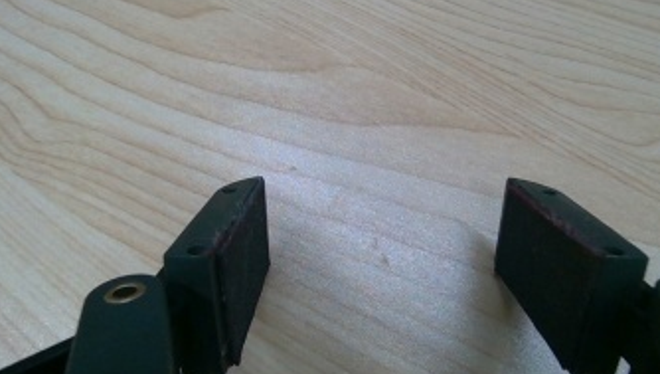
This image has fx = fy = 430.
[request] For the surface at x=83, y=64 and the surface at x=421, y=305, whose distance to the camera is larger?
[reply] The surface at x=83, y=64
[request] Can you tell how far the surface at x=147, y=117 is from the camera? A rough figure will do. Say it as you would aloud.
[reply] Fourteen centimetres
[request] Along the viewing direction, how far away is the surface at x=522, y=30? A rough figure will do. Say it as you would aloud.
[reply] Fifteen centimetres
[request] i need the depth for the surface at x=574, y=329
A rough figure will do. Say it as you would aloud.
[reply] Seven centimetres
